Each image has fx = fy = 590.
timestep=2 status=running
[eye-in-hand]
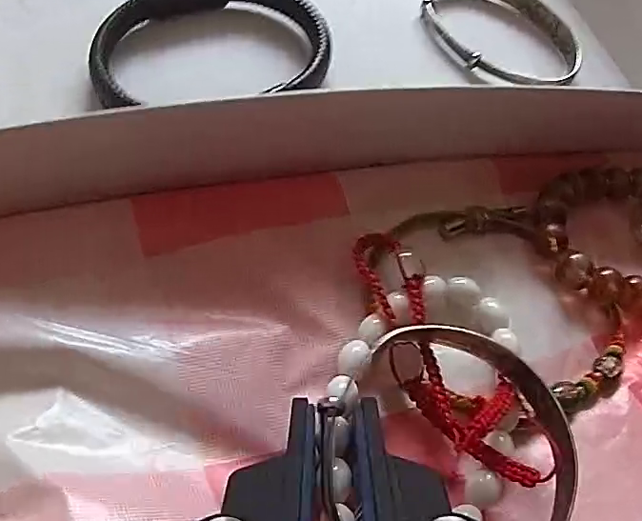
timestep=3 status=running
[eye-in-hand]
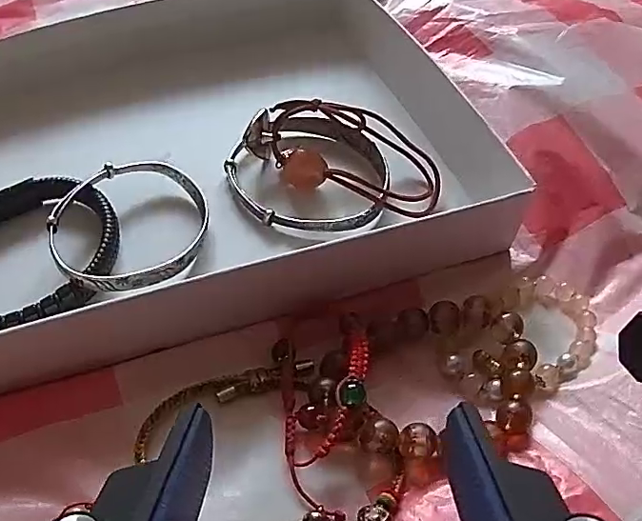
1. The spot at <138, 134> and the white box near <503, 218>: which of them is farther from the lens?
spot at <138, 134>
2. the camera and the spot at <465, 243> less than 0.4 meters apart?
yes
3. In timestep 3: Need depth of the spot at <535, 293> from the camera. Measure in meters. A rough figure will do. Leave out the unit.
0.22
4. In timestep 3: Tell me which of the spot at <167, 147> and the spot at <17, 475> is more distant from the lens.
spot at <167, 147>
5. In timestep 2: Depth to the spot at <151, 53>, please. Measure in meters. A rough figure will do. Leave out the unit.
0.18
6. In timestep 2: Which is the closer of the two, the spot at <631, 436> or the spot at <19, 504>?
spot at <19, 504>
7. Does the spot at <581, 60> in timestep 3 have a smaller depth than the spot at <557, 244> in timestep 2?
no
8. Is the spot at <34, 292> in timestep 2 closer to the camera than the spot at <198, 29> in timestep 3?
yes
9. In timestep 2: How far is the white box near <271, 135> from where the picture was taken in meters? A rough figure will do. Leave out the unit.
0.15
